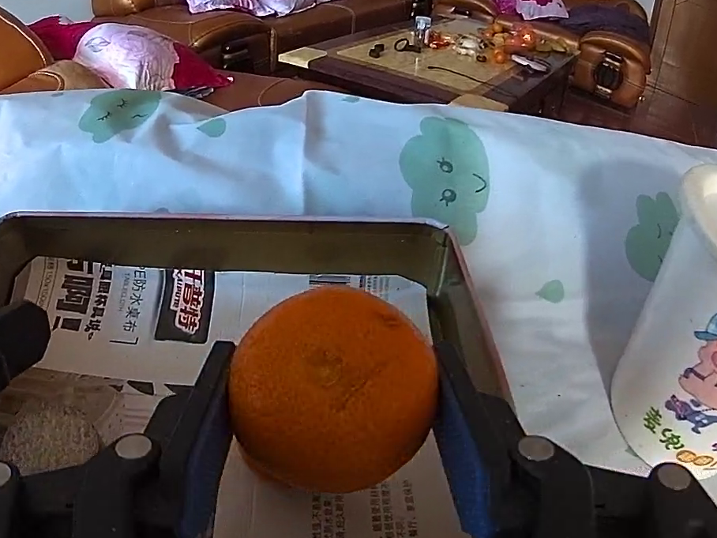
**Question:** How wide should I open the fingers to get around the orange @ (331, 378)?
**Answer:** 0.042 meters

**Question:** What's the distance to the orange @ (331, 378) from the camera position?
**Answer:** 0.089 meters

